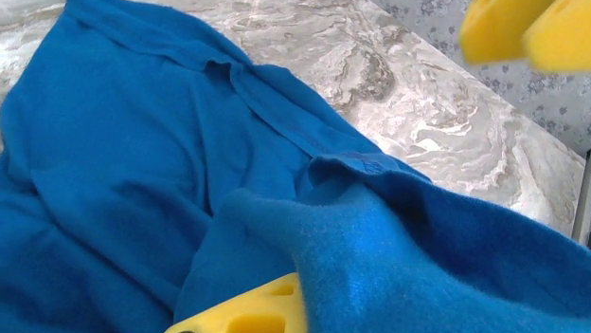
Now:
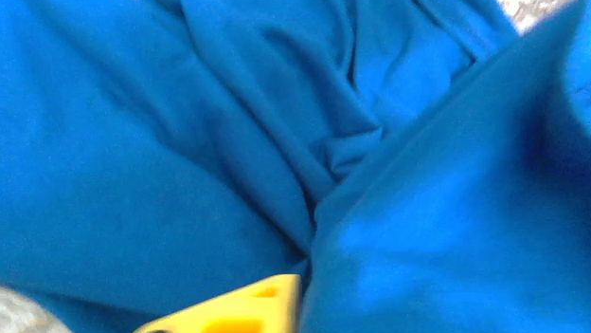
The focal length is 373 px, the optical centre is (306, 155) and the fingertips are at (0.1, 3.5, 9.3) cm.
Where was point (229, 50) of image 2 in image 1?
[85, 217]
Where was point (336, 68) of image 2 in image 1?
[192, 202]
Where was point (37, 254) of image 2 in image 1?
out of view
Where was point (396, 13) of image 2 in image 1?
[239, 133]
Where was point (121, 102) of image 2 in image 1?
out of view
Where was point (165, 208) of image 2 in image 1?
out of view
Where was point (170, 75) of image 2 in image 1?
[31, 253]
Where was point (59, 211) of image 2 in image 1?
out of view
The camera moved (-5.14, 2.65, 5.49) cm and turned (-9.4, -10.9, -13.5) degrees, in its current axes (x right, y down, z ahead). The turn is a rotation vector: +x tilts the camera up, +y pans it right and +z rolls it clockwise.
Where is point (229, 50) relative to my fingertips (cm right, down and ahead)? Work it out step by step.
Match in image 1: (85, 217)
Lens distortion: small
Corrected for the turn = (85, 217) rotated by (9.4, 10.9, 13.5) degrees = (172, 112)
Shift in y = 112 - 50 = 62 px
Pixels from centre = 112 - 155 = -43 px
Depth = (focal length · move down - pixels from centre · move ahead) / shift = (373 · 2.65 - (-43) · 5.49) / 62 = (988.45 - (-236.07)) / 62 = 1224.52 / 62 = 19.8 cm
Right of the camera = (x - centre x) · depth / focal length = (229 - 306) · 19.8 / 373 = -4.1 cm
Down from the camera = (y - centre y) · depth / focal length = (50 - 155) · 19.8 / 373 = -5.6 cm
Offset = (right, down, depth) - fingertips = (-4.1, -5.6, 19.8) - (0.1, 3.5, 9.3) = (-4.2, -9.1, 10.5) cm
If I closed now, would that point be between the fingertips? no
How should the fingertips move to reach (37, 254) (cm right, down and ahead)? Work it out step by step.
Match in image 1: out of view, so can't triangulate
Depth by eye ≈ 15.1 cm
Right of the camera ≈ -11.1 cm
Down from the camera ≈ 4.1 cm
Offset = (right, down, depth) - fingertips = (-11.1, 4.1, 15.1) - (0.1, 3.5, 9.3) = (-11.2, 0.6, 5.8) cm
If I closed now, would that point be between the fingertips? no
